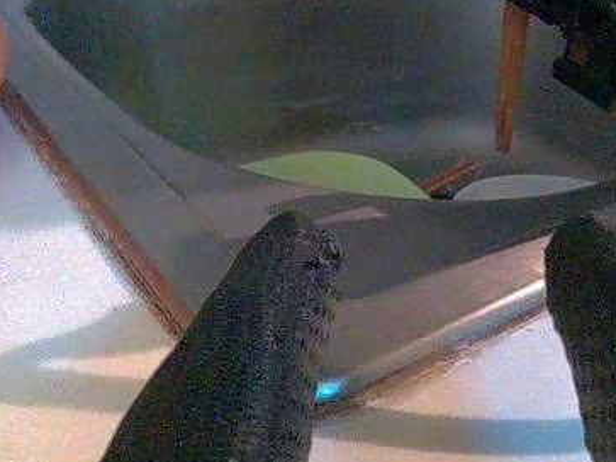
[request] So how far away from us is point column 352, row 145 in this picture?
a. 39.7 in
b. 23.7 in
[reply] b
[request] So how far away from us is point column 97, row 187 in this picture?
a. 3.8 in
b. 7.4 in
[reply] b
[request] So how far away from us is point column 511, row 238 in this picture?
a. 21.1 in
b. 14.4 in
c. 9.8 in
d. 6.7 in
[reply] d
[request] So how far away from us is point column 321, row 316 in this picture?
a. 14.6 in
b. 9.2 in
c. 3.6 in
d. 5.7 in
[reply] c
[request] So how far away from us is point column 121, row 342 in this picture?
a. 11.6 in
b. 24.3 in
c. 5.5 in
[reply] c
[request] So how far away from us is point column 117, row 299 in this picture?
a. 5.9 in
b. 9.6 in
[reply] a
